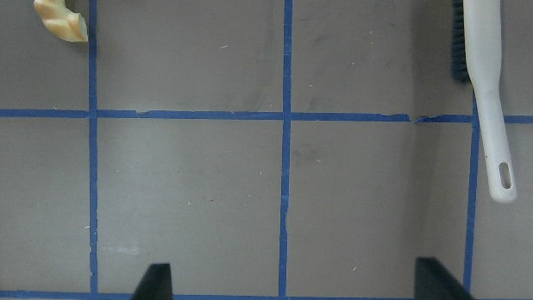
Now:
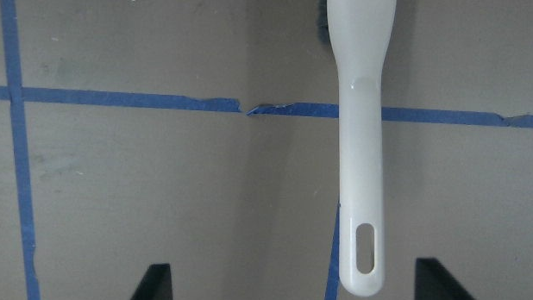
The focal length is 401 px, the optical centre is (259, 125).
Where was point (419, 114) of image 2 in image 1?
[513, 117]
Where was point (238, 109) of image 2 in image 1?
[408, 120]
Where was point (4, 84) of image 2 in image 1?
[281, 111]
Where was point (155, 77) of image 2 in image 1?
[363, 103]
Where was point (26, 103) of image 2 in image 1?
[292, 121]
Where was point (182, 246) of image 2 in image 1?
[376, 206]
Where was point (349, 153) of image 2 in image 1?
[488, 128]
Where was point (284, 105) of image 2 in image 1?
[434, 116]
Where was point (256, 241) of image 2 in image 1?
[421, 202]
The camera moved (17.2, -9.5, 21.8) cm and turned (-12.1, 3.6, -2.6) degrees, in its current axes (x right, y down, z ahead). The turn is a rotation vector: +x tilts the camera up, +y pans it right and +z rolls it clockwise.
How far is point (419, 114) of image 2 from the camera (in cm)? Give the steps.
Match in image 1: (513, 117)
Lens distortion: small
Corrected for the turn = (513, 117) rotated by (12.1, -3.6, 2.6) degrees = (486, 44)
Disparity in y = 44 − 114 = -70 px
Pixels from centre = 44 − 125 = -81 px
Depth = (focal length × move down − pixels from centre × move ahead) ÷ disparity = (401 × (-9.5) − (-81) × 21.8) ÷ (-70) = (-3809.5 − (-1765.8)) ÷ (-70) = -2043.7 ÷ (-70) = 29.2 cm
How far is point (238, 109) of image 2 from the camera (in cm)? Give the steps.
Match in image 1: (408, 120)
Lens distortion: small
Corrected for the turn = (408, 120) rotated by (12.1, -3.6, 2.6) degrees = (385, 41)
Disparity in x = 385 − 238 = 147 px
Pixels from centre = 385 − 259 = 126 px
Depth = (focal length × move right − pixels from centre × move ahead) ÷ disparity = (401 × 17.2 − 126 × 21.8) ÷ 147 = (6897.2 − 2746.8) ÷ 147 = 4150.4 ÷ 147 = 28.2 cm
